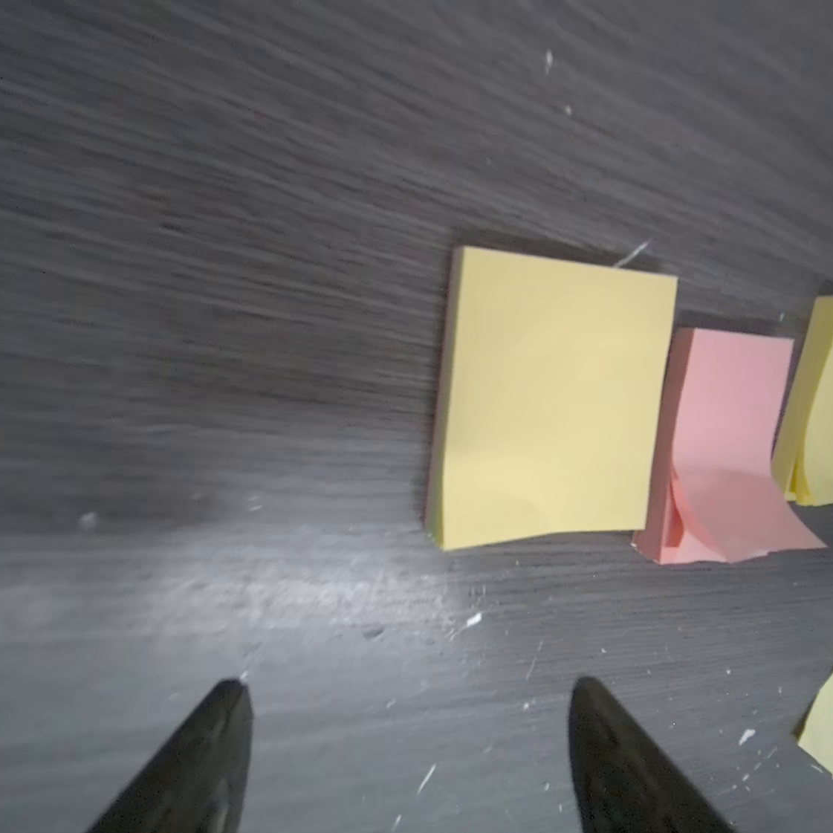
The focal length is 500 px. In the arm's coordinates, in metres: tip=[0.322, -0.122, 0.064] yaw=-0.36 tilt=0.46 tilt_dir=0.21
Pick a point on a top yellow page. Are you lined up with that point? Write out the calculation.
Top yellow page: at (560, 332)
Where the gripper would land: (329, 583)
Gap right in the picture ≈ 0.065 m
Gap up in the picture ≈ 0.064 m
Picture right, in the arm's axes = (cos(yaw), sin(yaw)) = (cos(-0.36), sin(-0.36)) = (0.936, -0.352)
Picture up, in the arm's axes = (-sin(yaw), cos(yaw)) = (0.352, 0.936)
Move = gap right * picture right + gap up * picture up = 0.065 * (0.936, -0.352) + 0.064 * (0.352, 0.936) = (0.083, 0.037) m
Goal = tip + move = (0.322, -0.122) + (0.083, 0.037) = (0.405, -0.085) m
Length of the move = sqrt(0.083^2 + 0.037^2) = 0.091 m
Lined up (within 0.02 m)? 0.091 >= 0.02, so no
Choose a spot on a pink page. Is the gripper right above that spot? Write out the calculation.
Pink page: at (719, 506)
Where the gripper would land: (329, 583)
Gap right in the picture ≈ 0.129 m
Gap up in the picture ≈ 0.010 m
Picture right, in the arm's axes = (cos(yaw), sin(yaw)) = (cos(-0.36), sin(-0.36)) = (0.936, -0.352)
Picture up, in the arm's axes = (-sin(yaw), cos(yaw)) = (0.352, 0.936)
Move = gap right * picture right + gap up * picture up = 0.129 * (0.936, -0.352) + 0.010 * (0.352, 0.936) = (0.124, -0.036) m
Goal = tip + move = (0.322, -0.122) + (0.124, -0.036) = (0.446, -0.158) m
Length of the move = sqrt(0.124^2 + (-0.036)^2) = 0.129 m
Lined up (within 0.02 m)? 0.129 >= 0.02, so no
